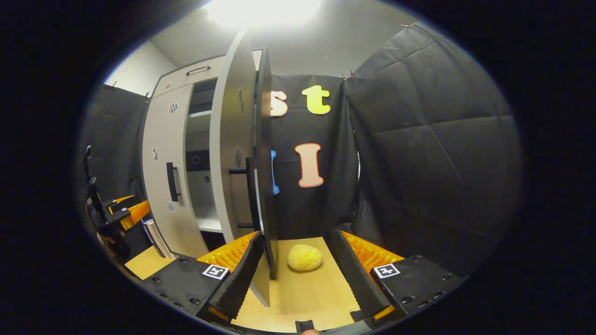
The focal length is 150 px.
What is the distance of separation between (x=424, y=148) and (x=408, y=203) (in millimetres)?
273

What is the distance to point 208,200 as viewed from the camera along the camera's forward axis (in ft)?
2.19

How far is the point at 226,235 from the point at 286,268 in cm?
59.9

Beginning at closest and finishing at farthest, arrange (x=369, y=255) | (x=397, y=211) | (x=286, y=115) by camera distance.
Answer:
1. (x=369, y=255)
2. (x=397, y=211)
3. (x=286, y=115)

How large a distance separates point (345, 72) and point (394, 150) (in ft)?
3.24

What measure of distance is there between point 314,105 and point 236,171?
97.7 centimetres

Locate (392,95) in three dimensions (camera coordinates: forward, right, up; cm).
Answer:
(48.3, 41.4, 37.9)

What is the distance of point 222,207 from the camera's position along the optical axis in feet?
0.54

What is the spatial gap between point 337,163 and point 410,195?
0.60 metres

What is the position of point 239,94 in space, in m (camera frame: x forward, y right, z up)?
(0.230, -0.112, 0.163)

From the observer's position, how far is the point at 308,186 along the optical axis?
1.00 meters

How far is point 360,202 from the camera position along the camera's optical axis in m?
0.98

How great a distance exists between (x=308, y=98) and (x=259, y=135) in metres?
0.78

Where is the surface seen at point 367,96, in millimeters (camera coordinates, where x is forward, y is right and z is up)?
(700, 395, 490)

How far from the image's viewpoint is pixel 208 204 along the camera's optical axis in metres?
0.67

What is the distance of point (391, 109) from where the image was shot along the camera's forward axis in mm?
517

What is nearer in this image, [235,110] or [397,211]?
[235,110]

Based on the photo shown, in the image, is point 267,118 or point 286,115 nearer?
point 267,118

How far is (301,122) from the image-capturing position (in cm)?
97.7

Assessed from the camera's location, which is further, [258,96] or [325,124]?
[325,124]

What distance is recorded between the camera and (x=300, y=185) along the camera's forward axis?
995 millimetres

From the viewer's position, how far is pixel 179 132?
34.0cm

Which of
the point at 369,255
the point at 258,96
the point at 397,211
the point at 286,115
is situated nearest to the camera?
the point at 369,255
